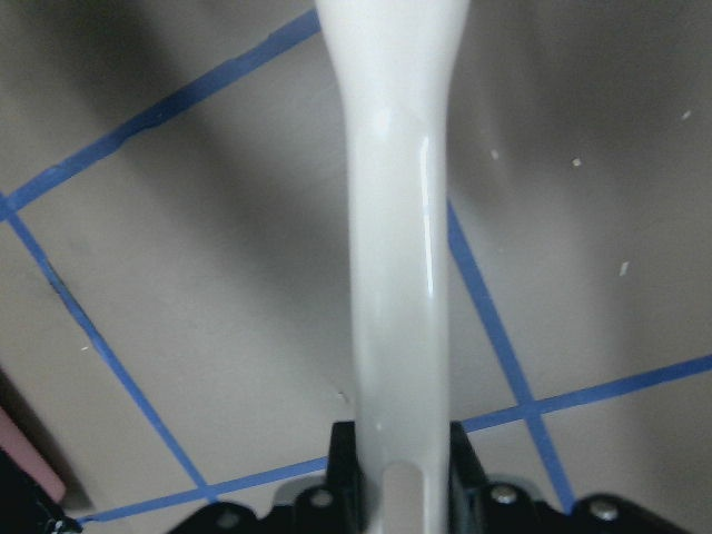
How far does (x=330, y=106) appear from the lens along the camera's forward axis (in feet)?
0.818

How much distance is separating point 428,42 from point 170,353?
0.913 feet

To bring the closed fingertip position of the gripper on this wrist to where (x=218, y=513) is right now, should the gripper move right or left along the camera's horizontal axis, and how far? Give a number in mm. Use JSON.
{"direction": "left", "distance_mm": 40}

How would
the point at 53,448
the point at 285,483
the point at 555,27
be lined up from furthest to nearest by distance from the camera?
1. the point at 53,448
2. the point at 285,483
3. the point at 555,27

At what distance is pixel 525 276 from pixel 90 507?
0.384 metres

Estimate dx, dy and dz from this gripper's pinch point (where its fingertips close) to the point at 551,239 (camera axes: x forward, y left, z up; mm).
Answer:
(96, -84, 72)

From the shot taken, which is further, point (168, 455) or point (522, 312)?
point (168, 455)

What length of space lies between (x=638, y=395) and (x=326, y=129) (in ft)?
0.724

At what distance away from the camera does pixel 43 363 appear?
35.6cm

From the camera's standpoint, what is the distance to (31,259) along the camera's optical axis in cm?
32.1

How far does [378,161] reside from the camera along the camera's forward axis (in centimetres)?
11.6

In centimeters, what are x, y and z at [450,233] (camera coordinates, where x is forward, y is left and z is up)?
(26.4, -4.7, 1.8)

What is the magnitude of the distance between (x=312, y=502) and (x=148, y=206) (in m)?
0.226

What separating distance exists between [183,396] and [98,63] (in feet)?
0.681

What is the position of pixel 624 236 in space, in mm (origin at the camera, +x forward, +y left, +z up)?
(249, -129, 16)

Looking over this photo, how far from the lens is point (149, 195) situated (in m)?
0.287

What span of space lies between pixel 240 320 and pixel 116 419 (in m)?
0.138

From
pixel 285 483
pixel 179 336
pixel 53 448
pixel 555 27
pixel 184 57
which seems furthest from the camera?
pixel 53 448

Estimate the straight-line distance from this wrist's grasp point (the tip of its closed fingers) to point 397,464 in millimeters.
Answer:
39

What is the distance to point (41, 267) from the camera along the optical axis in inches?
12.67

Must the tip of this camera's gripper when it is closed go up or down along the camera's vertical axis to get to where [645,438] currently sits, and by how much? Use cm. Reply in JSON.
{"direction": "down", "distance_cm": 3.9}

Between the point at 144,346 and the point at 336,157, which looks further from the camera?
the point at 144,346

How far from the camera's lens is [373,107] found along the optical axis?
0.114 m

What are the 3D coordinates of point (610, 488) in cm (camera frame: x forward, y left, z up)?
(31.2, -15.3, -13.3)

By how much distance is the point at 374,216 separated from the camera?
0.118 m

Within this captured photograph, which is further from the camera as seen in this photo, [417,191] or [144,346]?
[144,346]

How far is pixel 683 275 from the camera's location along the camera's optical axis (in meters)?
0.251
